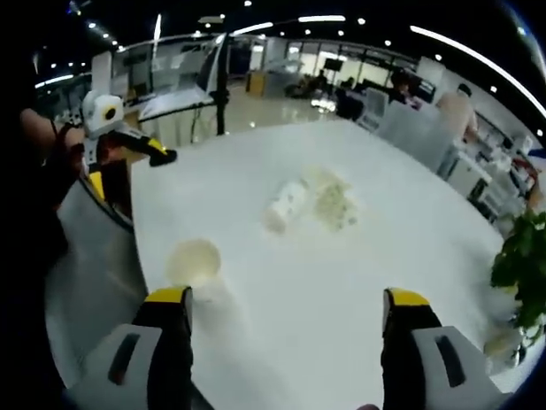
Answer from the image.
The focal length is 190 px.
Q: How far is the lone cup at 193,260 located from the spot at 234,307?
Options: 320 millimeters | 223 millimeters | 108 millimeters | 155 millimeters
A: 108 millimeters
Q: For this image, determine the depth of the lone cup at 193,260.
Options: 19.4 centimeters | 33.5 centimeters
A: 19.4 centimeters
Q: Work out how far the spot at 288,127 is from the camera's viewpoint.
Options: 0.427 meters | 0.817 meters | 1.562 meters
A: 0.817 meters
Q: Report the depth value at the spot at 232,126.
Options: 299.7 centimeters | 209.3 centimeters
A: 299.7 centimeters
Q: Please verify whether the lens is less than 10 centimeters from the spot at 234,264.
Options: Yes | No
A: No
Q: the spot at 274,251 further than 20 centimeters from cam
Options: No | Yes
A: Yes
